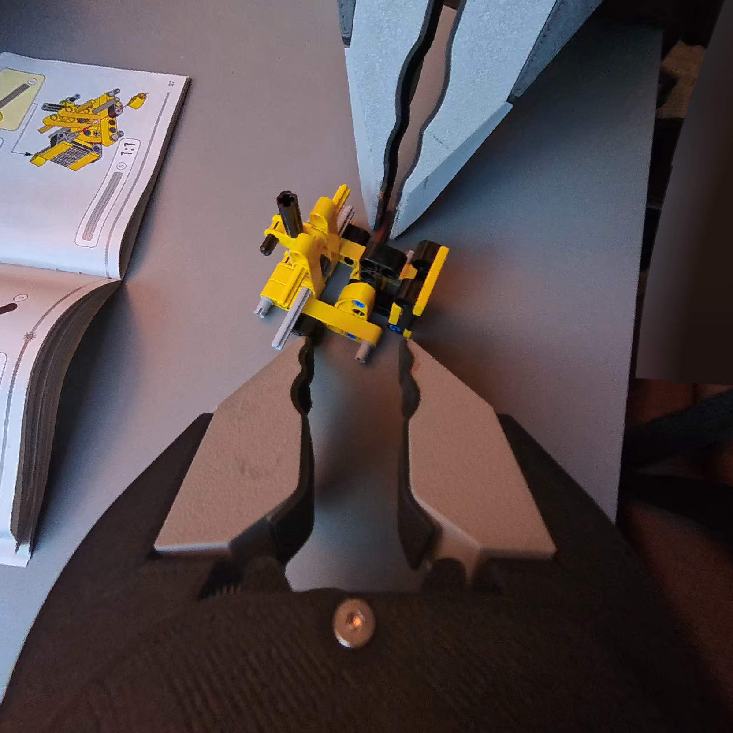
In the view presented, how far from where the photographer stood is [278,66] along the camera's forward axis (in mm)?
196

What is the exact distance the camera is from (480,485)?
0.244 feet

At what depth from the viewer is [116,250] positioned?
15.6 centimetres

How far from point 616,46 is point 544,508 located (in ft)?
0.88

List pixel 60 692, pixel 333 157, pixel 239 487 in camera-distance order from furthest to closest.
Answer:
1. pixel 333 157
2. pixel 239 487
3. pixel 60 692

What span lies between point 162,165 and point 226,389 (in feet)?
0.40

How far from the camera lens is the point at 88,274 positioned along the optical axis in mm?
160

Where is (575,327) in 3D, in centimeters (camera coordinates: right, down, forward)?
(9.3, -1.7, 16.2)

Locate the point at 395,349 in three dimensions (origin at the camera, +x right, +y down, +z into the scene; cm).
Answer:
(1.2, -0.7, 15.7)

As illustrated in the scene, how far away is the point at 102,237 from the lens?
15.8 cm

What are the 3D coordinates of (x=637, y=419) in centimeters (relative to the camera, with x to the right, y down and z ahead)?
(11.9, 2.4, 15.8)

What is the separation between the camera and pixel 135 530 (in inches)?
2.51

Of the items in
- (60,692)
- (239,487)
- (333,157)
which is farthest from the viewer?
(333,157)

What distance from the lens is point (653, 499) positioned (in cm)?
14.1

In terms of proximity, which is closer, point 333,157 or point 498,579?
point 498,579

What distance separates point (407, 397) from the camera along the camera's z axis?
0.11 m

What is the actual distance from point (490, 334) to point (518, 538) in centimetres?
10.9

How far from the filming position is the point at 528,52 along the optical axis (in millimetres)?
113

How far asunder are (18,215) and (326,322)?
0.15m

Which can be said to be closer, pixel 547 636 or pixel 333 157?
pixel 547 636

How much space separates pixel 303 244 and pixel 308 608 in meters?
0.11

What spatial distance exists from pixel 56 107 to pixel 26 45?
0.169ft
